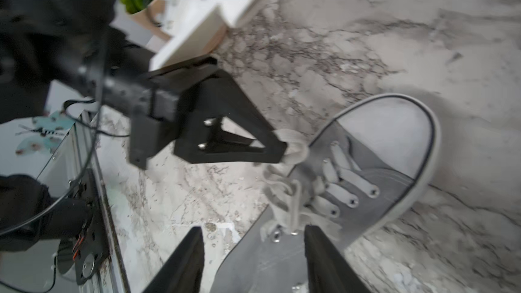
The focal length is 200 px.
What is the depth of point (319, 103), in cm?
24.3
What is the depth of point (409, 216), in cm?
17.2
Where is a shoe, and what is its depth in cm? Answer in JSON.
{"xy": [360, 176], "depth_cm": 15.8}
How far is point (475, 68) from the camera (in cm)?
18.2
